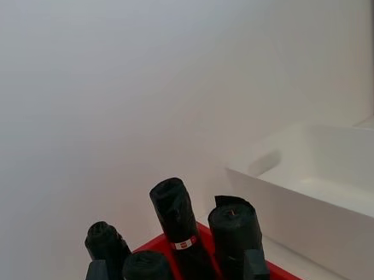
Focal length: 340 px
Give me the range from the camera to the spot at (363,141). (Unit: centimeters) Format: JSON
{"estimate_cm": 53.5}
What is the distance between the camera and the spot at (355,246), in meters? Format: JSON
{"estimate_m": 0.373}
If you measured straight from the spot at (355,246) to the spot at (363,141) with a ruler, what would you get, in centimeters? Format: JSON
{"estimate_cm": 21.6}
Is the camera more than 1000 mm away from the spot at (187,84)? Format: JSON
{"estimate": false}
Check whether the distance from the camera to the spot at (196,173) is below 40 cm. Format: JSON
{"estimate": false}
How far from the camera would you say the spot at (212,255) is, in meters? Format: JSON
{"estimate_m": 0.456}
